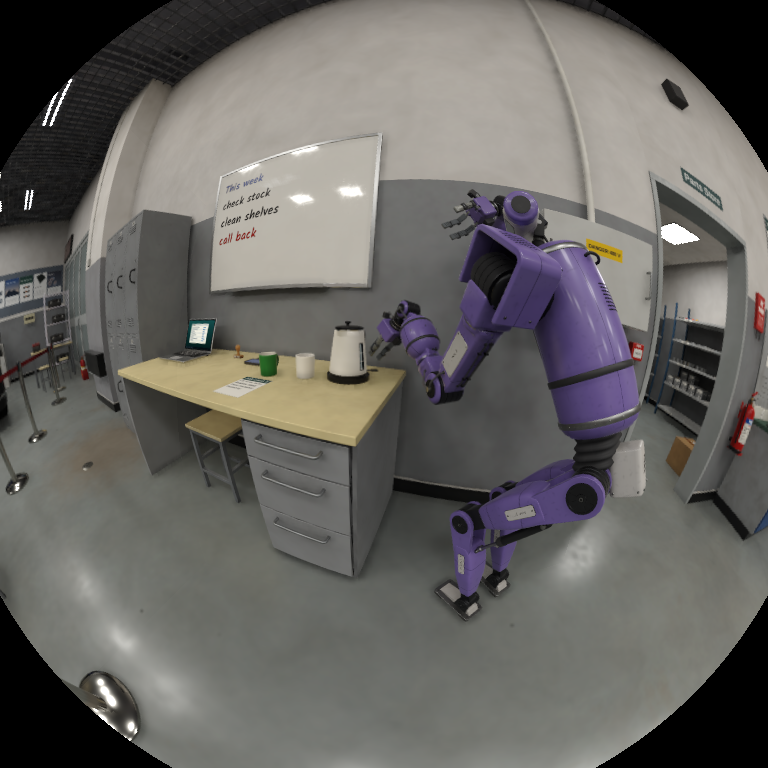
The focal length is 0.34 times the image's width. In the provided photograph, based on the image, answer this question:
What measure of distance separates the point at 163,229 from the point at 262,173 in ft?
2.692

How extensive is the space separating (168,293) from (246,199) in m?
0.868

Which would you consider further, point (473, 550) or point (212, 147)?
point (212, 147)

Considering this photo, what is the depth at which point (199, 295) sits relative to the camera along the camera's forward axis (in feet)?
5.029

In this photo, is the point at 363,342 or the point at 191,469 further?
the point at 191,469

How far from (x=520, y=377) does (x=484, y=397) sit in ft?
0.678

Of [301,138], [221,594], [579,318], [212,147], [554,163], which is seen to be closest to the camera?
[579,318]

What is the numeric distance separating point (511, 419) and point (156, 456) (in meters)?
2.259

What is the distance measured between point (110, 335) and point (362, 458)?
8.175ft

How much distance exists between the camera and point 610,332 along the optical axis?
387mm

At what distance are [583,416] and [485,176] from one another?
3.812ft

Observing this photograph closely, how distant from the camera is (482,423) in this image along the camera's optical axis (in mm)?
1280

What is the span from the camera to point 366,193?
107.6 cm

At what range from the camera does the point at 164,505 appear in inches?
41.96

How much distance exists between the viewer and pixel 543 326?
49.7cm

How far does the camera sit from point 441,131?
34.61 inches

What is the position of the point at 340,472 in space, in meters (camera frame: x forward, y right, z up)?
(0.726, -0.125, -0.255)

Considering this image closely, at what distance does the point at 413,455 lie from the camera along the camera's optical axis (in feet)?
4.711

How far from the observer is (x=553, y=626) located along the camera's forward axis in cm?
59.2

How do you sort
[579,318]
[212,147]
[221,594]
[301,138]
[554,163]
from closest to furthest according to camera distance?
[579,318], [221,594], [554,163], [301,138], [212,147]

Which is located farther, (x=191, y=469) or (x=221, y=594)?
(x=191, y=469)

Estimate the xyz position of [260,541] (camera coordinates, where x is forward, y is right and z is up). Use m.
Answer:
(1.039, -0.607, -0.773)

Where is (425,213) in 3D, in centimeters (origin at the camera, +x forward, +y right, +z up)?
(105.4, 19.5, 80.2)
